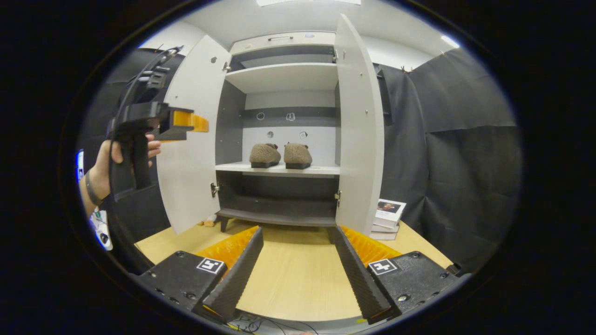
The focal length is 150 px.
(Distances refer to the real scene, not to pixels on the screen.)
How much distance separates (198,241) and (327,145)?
77.3 centimetres

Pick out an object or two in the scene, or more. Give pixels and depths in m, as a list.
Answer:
- pale wooden table (298, 274): 0.335 m
- white-and-grey shoe cabinet (279, 77): 0.539 m

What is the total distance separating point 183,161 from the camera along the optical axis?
347 millimetres

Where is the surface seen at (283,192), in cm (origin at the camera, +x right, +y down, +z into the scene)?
(-7.8, 12.8, 76.3)

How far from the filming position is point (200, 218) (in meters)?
0.408

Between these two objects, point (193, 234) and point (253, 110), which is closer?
point (193, 234)

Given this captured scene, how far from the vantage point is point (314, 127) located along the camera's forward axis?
718mm

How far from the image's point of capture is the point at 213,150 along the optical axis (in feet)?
1.622

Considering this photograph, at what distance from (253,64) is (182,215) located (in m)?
0.852

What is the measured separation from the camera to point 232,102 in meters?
0.595

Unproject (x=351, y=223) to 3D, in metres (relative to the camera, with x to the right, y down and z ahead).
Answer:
(0.120, 0.135, 0.309)

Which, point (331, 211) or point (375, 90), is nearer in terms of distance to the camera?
point (375, 90)

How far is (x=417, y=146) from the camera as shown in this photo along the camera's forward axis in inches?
34.04

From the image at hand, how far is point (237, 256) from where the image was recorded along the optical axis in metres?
0.087

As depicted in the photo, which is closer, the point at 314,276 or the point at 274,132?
the point at 314,276

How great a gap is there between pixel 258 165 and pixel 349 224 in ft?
1.080

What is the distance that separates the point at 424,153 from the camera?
847 millimetres

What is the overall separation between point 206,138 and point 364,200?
1.739ft
